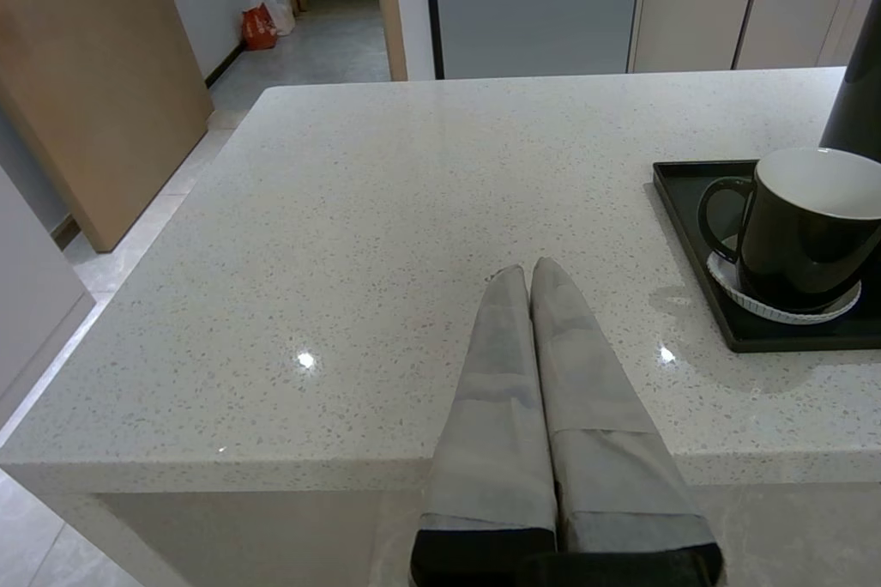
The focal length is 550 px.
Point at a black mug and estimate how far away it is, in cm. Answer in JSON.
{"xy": [805, 247], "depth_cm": 31.9}
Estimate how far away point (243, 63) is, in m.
3.26
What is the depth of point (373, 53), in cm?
328.3
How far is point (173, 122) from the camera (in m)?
2.26
